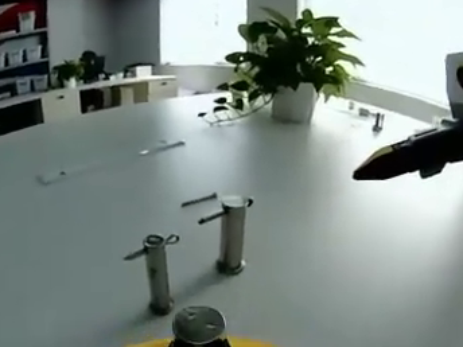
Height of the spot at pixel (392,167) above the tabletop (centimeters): 9.5
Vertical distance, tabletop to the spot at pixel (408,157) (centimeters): 10.8
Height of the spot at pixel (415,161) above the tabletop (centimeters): 10.7
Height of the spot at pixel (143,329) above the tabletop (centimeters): 0.0
